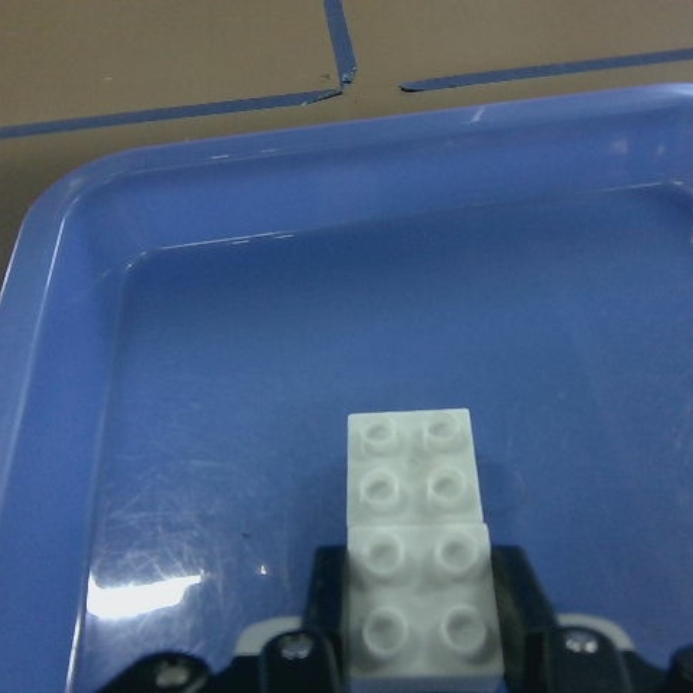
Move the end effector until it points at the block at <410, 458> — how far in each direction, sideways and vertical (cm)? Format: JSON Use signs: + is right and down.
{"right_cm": -0.1, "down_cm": -2.8}
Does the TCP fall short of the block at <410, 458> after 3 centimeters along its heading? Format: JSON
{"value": false}
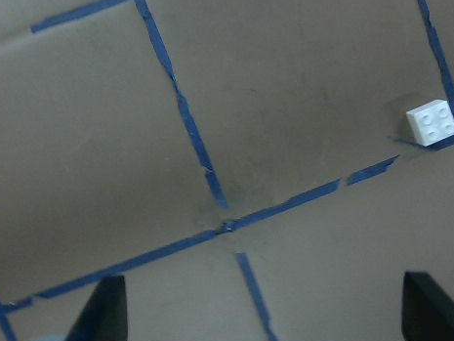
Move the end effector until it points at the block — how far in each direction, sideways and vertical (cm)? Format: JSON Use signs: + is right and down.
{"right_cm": 17.0, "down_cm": -3.0}
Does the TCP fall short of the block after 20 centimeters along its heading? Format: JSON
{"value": true}
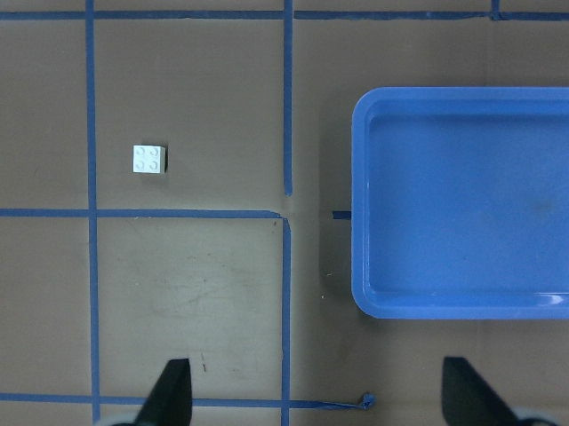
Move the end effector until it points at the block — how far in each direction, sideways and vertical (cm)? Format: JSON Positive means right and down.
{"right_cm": -18.0, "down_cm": -8.8}
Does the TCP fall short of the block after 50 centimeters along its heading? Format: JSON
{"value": false}
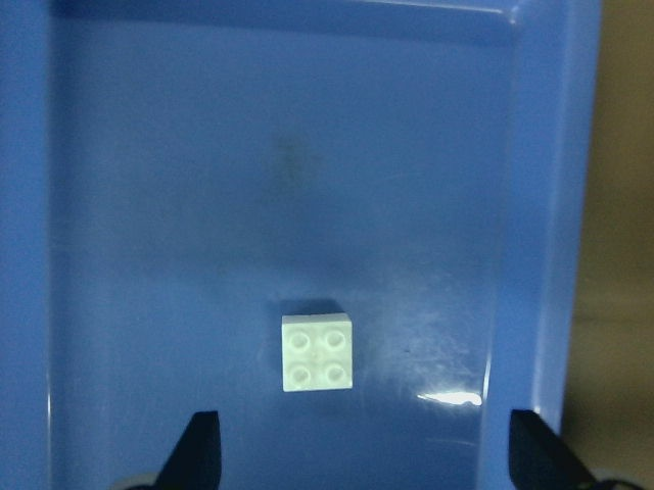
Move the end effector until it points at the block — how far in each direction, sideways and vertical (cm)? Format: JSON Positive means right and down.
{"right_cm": -1.9, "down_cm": -0.7}
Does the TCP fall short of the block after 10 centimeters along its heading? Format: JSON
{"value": false}
